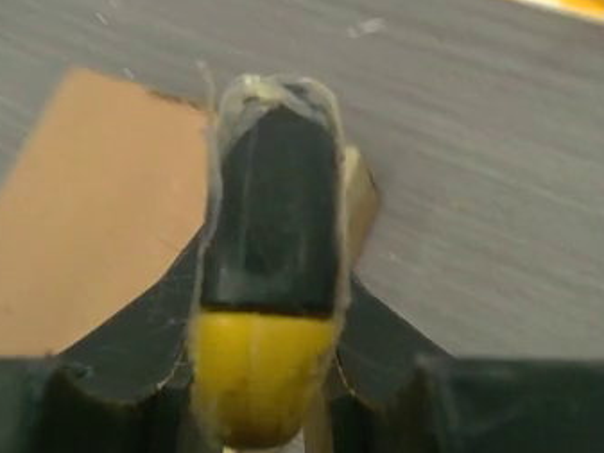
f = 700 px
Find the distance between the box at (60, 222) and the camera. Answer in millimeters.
358 mm
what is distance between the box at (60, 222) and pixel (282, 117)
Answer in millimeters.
318 mm
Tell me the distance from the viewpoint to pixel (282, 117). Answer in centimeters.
6.5 cm
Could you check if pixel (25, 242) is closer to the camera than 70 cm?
yep
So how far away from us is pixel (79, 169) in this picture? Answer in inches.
14.4 in
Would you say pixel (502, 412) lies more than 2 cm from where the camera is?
yep
